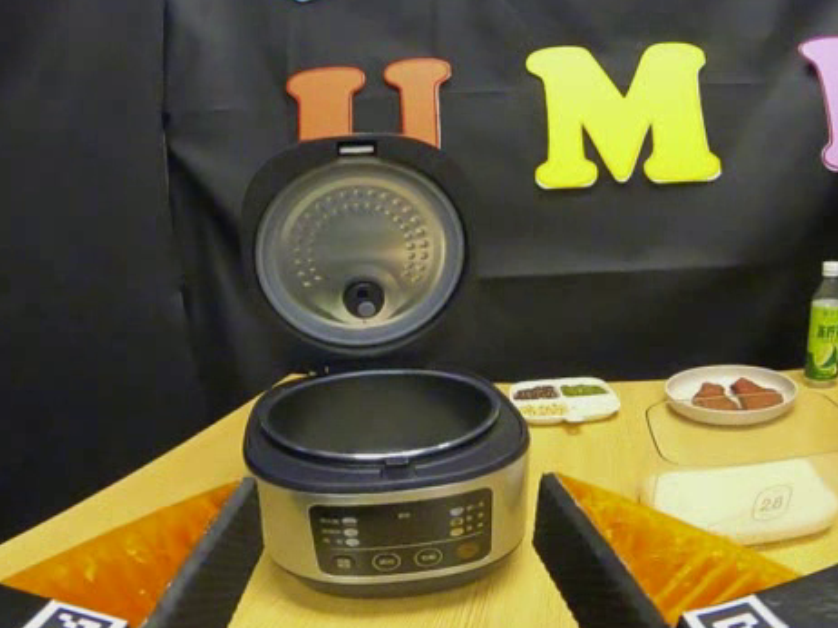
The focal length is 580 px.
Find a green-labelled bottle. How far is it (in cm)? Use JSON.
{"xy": [824, 336], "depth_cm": 69.1}
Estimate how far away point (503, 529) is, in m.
0.371
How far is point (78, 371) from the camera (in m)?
0.883
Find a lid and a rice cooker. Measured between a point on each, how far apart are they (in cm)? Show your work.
Lid: at (356, 245), depth ≈ 50.4 cm
Rice cooker: at (381, 481), depth ≈ 34.2 cm
Gap in the image plane ≈ 17.2 cm
Depth gap = 50.4 − 34.2 = 16.2 cm
Total distance = √(gap in the image plane² + depth gap²) = √(17.2² + 16.2²) = 23.6 cm
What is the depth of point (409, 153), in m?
0.468
